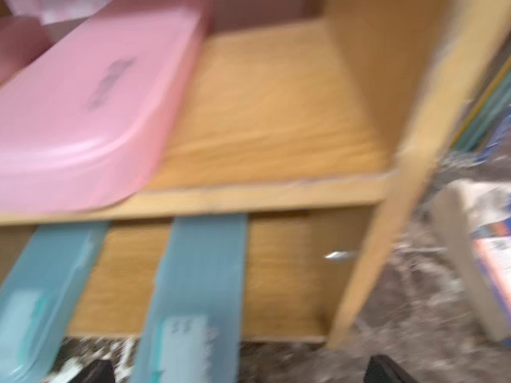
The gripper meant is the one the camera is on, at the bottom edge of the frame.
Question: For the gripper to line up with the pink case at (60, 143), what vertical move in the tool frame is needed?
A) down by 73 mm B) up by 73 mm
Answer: B

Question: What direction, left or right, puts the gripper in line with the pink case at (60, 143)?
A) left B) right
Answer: A

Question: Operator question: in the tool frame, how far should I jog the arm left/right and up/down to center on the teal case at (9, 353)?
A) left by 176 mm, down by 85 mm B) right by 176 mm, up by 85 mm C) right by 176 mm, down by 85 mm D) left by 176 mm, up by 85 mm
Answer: A

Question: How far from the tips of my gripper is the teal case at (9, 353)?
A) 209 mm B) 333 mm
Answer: A

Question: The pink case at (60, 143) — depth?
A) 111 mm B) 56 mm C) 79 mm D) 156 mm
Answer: C

